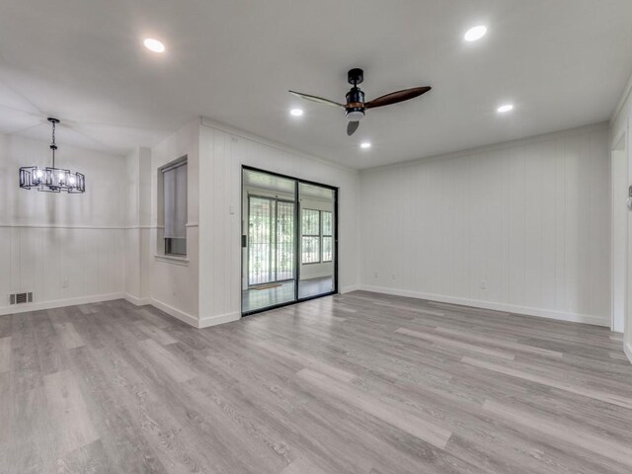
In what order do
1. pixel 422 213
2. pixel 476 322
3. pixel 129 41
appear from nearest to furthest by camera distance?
pixel 129 41 < pixel 476 322 < pixel 422 213

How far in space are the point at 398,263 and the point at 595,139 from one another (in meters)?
3.39

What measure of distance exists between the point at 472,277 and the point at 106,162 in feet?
22.6

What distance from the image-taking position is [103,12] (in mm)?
1887

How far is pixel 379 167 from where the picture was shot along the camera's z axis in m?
5.98

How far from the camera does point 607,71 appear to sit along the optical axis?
8.37ft

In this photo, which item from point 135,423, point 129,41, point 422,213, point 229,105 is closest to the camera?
point 135,423

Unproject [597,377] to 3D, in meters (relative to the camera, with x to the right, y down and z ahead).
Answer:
(2.38, 1.19, 2.36)

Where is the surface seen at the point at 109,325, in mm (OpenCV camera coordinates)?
(-2757, 1178, 3717)

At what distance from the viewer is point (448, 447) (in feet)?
5.18

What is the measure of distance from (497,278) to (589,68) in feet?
9.91

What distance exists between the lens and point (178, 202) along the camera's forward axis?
436cm

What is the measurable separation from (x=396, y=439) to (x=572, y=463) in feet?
2.93

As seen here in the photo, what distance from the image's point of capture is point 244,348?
2.96 metres

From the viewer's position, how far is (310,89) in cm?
285

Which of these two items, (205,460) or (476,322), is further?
(476,322)

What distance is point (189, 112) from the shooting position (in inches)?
136

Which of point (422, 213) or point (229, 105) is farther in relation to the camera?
point (422, 213)

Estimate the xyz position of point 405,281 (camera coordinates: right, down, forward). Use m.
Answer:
(1.79, 0.90, 5.58)

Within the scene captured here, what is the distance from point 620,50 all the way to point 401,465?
11.4 feet

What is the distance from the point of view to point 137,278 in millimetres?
4895

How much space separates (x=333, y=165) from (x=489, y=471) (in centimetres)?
506

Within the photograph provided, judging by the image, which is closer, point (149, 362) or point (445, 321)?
point (149, 362)
